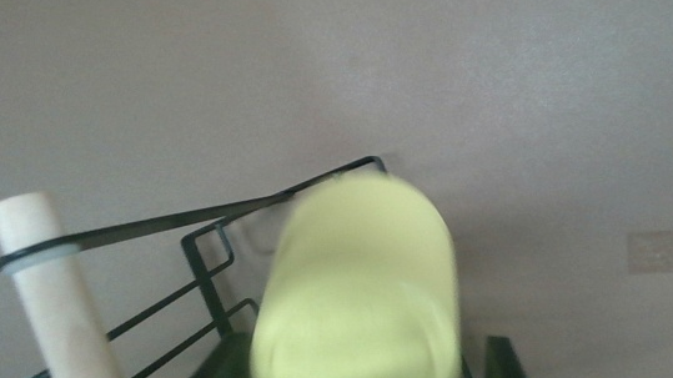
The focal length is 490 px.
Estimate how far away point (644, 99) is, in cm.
26.2
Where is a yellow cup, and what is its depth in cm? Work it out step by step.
Location: (356, 357)
Edges: (259, 318), (457, 318)
Apparent size = 457 - 259 = 198 px
True size ≈ 5.5 cm
Depth = focal length * true size / apparent size = 490 * 5.5 / 198 = 13.6 cm
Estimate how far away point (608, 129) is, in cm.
26.5
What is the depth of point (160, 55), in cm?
29.5
